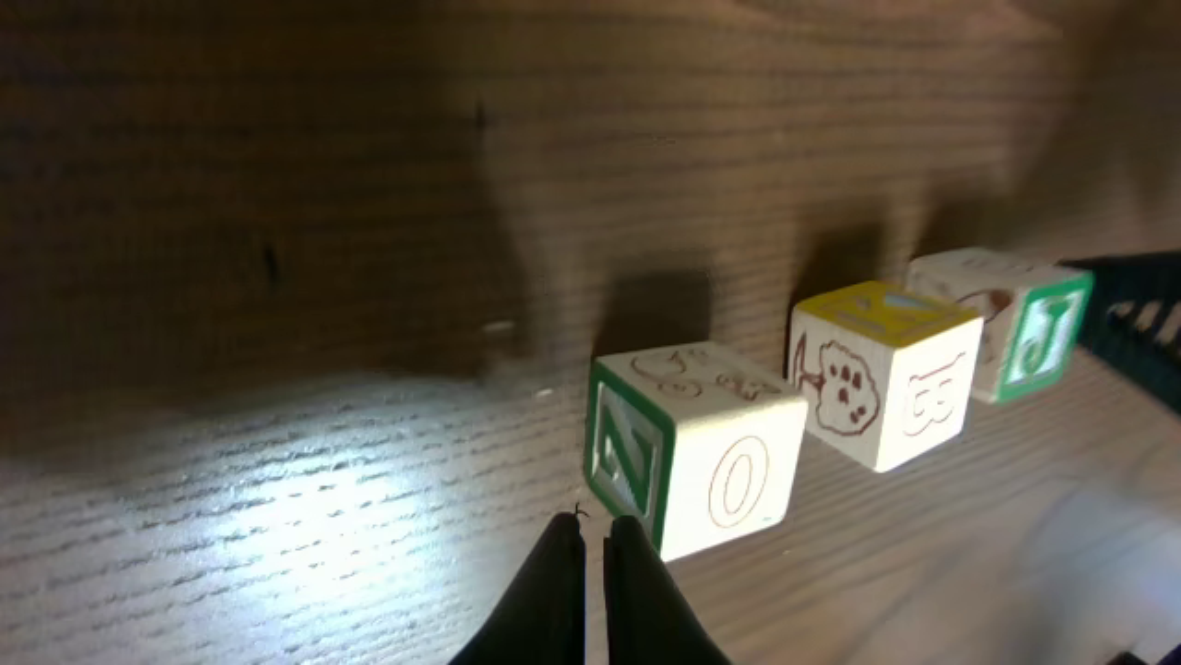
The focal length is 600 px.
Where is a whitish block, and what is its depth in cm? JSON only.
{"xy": [1026, 296], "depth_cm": 13.8}
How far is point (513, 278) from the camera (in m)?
0.108
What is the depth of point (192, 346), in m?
0.087
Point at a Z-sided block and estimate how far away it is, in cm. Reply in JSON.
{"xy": [694, 416], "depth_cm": 10.0}
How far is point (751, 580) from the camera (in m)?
0.175
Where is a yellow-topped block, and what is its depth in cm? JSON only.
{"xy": [882, 313], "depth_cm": 13.4}
